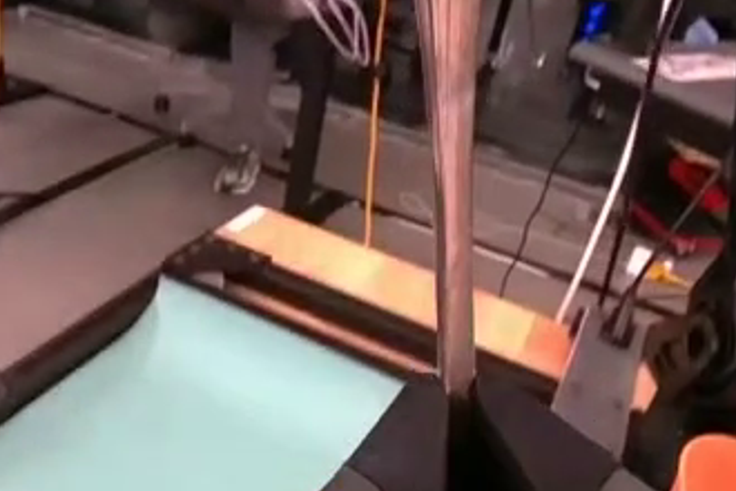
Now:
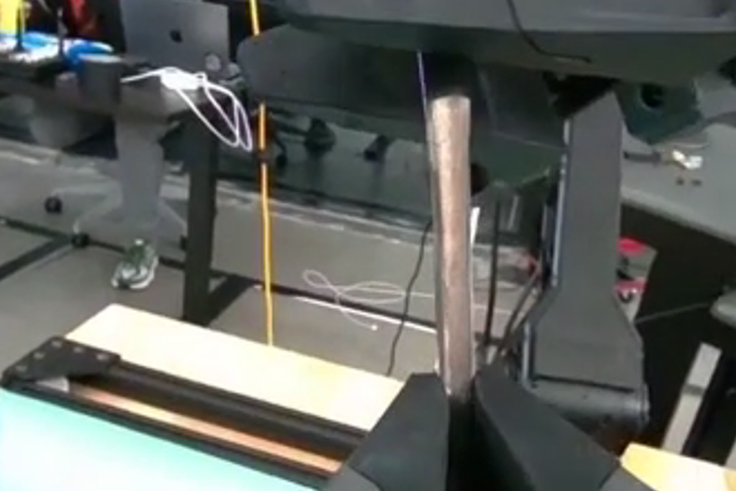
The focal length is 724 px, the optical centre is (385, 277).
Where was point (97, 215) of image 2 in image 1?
[203, 117]
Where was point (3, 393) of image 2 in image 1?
[164, 282]
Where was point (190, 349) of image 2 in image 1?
[334, 257]
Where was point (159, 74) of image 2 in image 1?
out of view
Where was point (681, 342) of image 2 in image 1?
out of view
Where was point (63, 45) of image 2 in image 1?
out of view
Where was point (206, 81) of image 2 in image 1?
out of view
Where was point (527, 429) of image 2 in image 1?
on the gripper
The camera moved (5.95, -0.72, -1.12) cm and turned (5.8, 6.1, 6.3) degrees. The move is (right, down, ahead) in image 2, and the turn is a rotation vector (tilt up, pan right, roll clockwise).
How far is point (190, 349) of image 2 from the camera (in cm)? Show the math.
In image 1: (334, 257)
Lens distortion: small
Corrected for the turn = (334, 257) rotated by (-5.8, -6.1, -6.3) degrees = (258, 341)
Shift in x = 258 − 190 = 68 px
Pixels from centre = 258 − 385 = -127 px
Depth = (focal length × move right − pixels from centre × move ahead) / shift = (724 × 5.95 − (-127) × (-1.12)) / 68 = (4307.8 − 142.24) / 68 = 4165.56 / 68 = 61.3 cm
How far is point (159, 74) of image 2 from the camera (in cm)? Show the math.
In image 1: out of view, so can't triangulate
Depth ≈ 186.6 cm
